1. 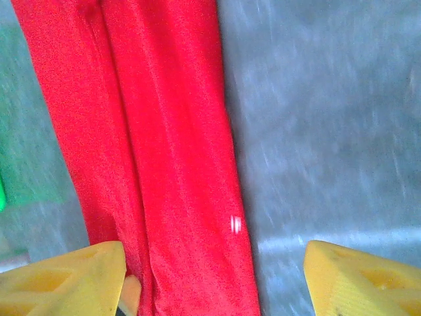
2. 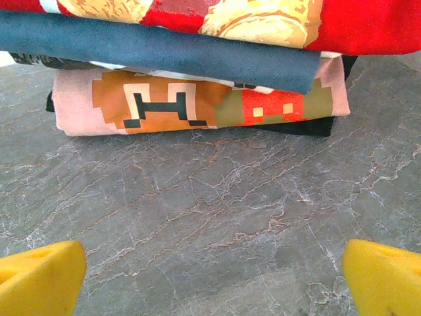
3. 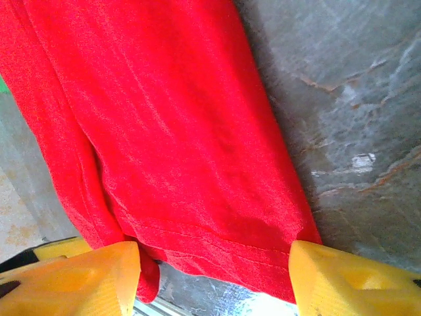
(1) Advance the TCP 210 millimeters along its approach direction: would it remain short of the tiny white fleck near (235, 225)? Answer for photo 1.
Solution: No.
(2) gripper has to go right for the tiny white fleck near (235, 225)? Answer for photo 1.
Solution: Yes.
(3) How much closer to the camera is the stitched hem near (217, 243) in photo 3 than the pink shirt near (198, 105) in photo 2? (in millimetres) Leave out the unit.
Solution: 67
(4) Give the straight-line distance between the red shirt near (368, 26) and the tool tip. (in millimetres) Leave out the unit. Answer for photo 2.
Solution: 132
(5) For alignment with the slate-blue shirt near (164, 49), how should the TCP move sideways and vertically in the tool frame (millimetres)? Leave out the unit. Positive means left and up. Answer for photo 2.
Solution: (+28, +63)
